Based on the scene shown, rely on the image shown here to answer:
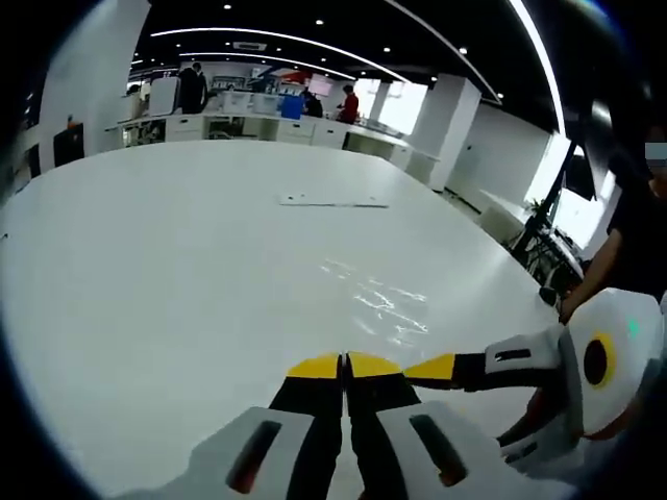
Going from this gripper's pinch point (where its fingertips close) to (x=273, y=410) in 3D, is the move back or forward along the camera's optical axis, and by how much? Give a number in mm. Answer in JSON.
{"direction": "back", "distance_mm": 68}

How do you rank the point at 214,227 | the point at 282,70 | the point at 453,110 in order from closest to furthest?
the point at 214,227
the point at 453,110
the point at 282,70

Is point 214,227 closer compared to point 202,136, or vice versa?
point 214,227

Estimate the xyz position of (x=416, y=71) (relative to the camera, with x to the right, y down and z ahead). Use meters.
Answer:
(1.966, -4.551, 3.899)

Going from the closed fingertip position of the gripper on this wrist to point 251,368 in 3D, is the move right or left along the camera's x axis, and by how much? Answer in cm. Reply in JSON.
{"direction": "left", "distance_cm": 8.1}

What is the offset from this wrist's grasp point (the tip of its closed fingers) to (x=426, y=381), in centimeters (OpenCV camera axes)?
(6.5, 4.3, 0.3)

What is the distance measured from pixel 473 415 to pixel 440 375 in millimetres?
160

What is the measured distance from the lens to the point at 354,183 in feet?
2.203

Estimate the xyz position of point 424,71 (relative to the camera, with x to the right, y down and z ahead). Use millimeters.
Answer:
(2102, -4395, 3702)

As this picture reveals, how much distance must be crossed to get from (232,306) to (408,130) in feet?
19.306

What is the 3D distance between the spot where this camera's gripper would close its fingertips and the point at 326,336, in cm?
11.7

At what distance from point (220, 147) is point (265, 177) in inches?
13.66

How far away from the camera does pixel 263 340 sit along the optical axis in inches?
8.08

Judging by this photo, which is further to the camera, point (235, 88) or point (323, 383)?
point (235, 88)

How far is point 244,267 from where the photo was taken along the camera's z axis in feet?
0.904

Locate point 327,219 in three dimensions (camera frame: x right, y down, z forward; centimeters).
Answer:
(-2.2, -6.4, 44.1)

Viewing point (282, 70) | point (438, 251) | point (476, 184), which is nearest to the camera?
point (438, 251)

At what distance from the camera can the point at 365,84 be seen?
566.1 cm

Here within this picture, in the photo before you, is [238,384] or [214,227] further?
[214,227]

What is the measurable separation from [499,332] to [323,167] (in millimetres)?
708

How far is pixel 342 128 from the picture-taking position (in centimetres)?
244.1

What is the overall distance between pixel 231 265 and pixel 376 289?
0.683 ft

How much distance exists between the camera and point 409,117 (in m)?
4.751

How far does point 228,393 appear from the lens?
0.148m

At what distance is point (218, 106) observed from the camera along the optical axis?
1.620 meters

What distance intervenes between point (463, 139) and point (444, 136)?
24.27 inches

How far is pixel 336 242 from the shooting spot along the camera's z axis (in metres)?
0.384
